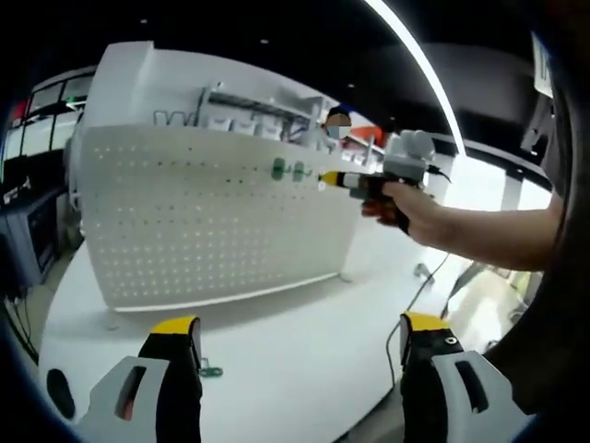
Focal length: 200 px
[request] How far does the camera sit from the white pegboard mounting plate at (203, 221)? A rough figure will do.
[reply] 13in
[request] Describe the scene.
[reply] A white board full of small holes stands on a white table, with a couple of green pieces near its upper right. An arm reaches in from the right holding a black and yellow tool, and two yellow-tipped gripper fingers show at the bottom. Behind the board are shelves and a person wearing a face mask, under a dark ceiling with a bright curved light.
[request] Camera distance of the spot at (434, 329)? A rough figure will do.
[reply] 3in
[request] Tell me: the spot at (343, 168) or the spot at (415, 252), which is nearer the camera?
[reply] The spot at (343, 168)
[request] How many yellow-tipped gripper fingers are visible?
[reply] Two
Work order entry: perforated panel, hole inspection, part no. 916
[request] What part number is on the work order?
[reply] 916
